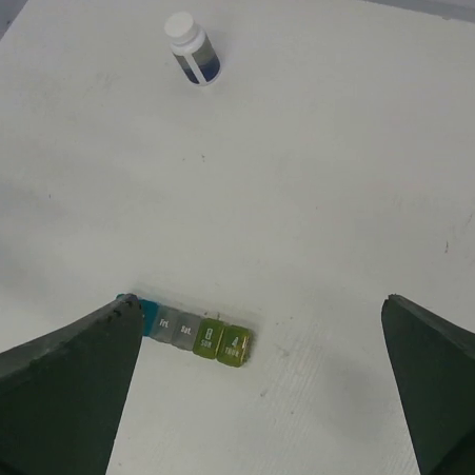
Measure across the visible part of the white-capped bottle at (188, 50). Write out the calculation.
Actual size ≈ 4.8 cm
Endpoints: (176, 56), (209, 40)
Size in the image = sqrt((209 - 176)^2 + (56 - 40)^2) = 37 px
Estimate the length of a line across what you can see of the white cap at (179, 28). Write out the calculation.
Actual size ≈ 3.7 cm
Endpoints: (168, 36), (193, 19)
Size in the image = sqrt((193 - 168)^2 + (36 - 19)^2) = 30 px
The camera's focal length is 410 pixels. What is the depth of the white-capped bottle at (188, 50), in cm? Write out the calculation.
Distance from the camera = focal length * actual size / size in the image = 410 * 4.8 / 37 = 53.2 cm
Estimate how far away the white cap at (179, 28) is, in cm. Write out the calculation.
Distance from the camera = focal length * actual size / size in the image = 410 * 3.7 / 30 = 50.6 cm
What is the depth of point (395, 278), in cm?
44.1
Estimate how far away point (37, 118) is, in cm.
63.7
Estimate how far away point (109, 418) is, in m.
0.116
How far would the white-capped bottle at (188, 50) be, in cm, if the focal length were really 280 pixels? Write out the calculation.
Distance from the camera = focal length * actual size / size in the image = 280 * 4.8 / 37 = 36.3 cm
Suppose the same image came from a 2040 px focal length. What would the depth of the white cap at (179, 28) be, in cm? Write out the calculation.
Distance from the camera = focal length * actual size / size in the image = 2040 * 3.7 / 30 = 251.6 cm
